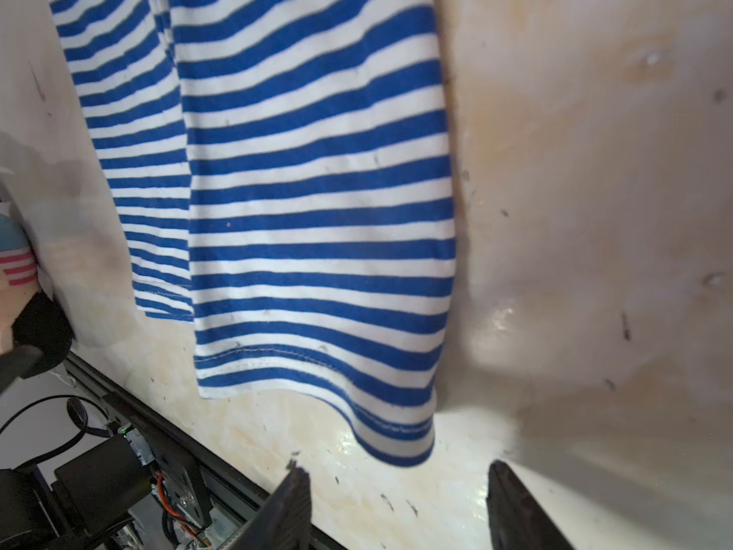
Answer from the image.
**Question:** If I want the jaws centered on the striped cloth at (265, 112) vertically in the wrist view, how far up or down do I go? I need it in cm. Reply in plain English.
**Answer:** To bring the jaws onto the striped cloth at (265, 112) vertically in the wrist view, the gripper should travel 8.6cm up.

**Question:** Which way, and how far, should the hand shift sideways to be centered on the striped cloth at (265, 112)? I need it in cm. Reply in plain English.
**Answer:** The left/right displacement of the striped cloth at (265, 112) relative to the tool tip is 3.8cm to the left.

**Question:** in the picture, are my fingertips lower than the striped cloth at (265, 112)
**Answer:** Yes.

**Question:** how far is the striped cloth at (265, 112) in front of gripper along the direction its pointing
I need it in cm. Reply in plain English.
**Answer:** The striped cloth at (265, 112) lies ahead of the gripper tips, along the gripper axis, by 5.2cm.

